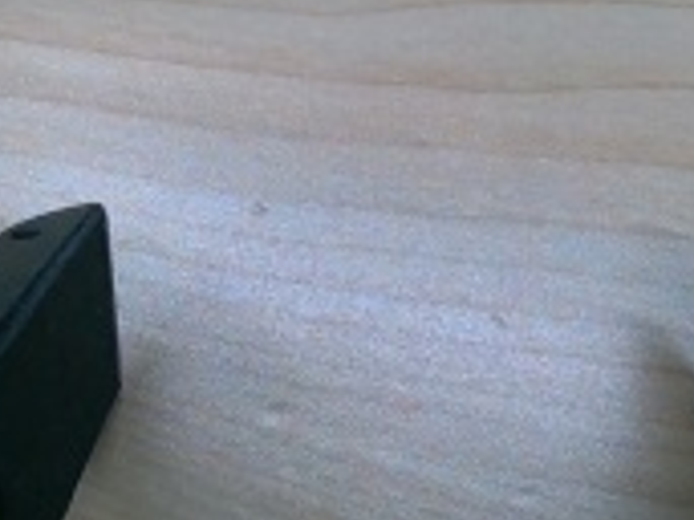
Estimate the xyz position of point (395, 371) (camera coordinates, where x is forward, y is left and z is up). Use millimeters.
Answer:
(103, -6, -13)

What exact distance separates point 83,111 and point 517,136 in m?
0.059

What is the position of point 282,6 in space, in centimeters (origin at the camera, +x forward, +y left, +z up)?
(12.9, 1.0, 3.7)

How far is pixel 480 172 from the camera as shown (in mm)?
116

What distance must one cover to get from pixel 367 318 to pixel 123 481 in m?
0.033

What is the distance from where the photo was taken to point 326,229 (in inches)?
4.40

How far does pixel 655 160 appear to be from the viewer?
0.117 m

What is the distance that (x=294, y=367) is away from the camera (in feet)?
0.340

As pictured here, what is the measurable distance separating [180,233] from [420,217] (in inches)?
1.20

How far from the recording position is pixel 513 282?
0.109 meters

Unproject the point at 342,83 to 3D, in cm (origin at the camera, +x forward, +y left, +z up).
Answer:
(12.2, 0.1, 2.5)

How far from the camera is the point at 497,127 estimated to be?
119 millimetres

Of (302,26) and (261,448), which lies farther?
(302,26)

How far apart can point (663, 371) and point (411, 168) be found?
1.57 inches

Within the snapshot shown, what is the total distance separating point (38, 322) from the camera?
7.3 centimetres

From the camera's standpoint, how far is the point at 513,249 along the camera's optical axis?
0.363 ft

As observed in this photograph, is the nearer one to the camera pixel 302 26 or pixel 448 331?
pixel 448 331

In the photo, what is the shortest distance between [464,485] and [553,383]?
16 mm

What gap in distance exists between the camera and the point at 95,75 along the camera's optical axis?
12.3cm

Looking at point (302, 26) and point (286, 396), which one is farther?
point (302, 26)
